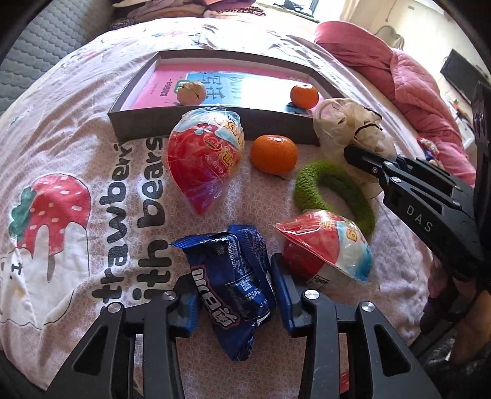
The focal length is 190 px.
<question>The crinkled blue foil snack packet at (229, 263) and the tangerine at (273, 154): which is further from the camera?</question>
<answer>the tangerine</answer>
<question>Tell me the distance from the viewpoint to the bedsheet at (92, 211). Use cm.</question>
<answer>~11.0 centimeters</answer>
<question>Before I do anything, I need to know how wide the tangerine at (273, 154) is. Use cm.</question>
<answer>~3.8 centimeters</answer>
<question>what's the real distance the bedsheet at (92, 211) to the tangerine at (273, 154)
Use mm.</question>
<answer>~146 millimeters</answer>
